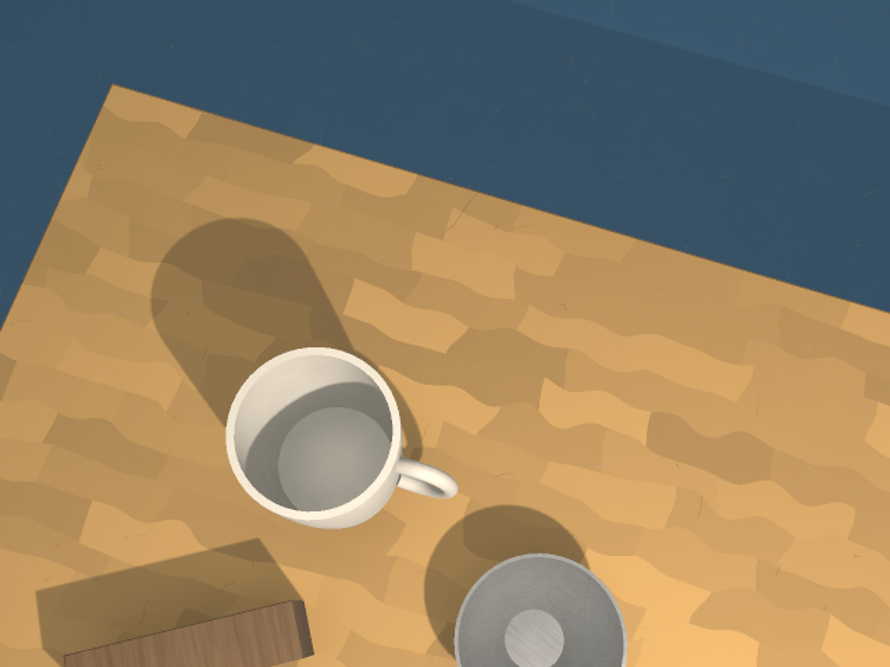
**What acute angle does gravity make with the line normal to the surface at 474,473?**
0 degrees

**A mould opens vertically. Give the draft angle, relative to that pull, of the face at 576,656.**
40 degrees

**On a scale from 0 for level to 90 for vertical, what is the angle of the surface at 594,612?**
55 degrees

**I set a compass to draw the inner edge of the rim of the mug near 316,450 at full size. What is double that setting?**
9.0 cm

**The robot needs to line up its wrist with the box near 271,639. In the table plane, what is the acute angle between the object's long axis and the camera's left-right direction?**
13 degrees

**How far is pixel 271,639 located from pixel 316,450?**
13.6 cm

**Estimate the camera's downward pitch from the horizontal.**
74 degrees

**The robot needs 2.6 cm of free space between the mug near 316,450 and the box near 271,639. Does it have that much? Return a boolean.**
true

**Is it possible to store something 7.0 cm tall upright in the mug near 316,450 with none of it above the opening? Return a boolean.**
true

